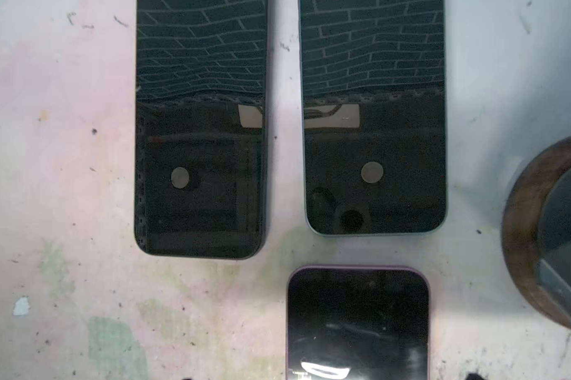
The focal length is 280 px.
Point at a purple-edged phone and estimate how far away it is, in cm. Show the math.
Pixel: (359, 311)
Opposite edges: (287, 367), (427, 367)
Apparent span = 427 - 287 = 140 px
Physical span ≈ 7.0 cm
Depth = focal length × physical span / apparent span = 280 × 7.0 / 140 = 14.0 cm
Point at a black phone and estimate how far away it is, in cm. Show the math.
Pixel: (203, 16)
Opposite edges: (136, 113), (264, 114)
Apparent span = √((264 - 136)² + (114 - 113)²) = 128 px
Physical span ≈ 7.2 cm
Depth = focal length × physical span / apparent span = 280 × 7.2 / 128 = 15.8 cm
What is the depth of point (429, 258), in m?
0.148
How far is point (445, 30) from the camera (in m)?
0.136
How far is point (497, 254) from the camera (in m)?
0.145
